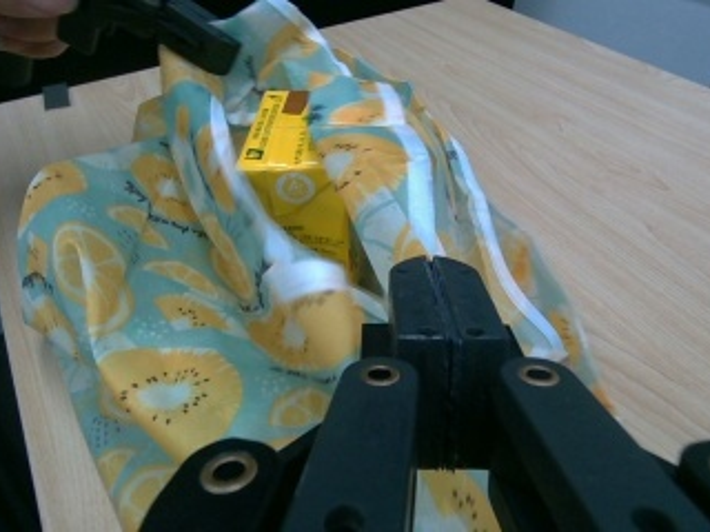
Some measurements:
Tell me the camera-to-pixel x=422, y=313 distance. 0.085 m.
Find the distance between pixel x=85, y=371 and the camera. 0.226 m.
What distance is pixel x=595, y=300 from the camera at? 0.265 m.
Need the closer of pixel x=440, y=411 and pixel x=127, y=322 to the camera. Pixel x=440, y=411.
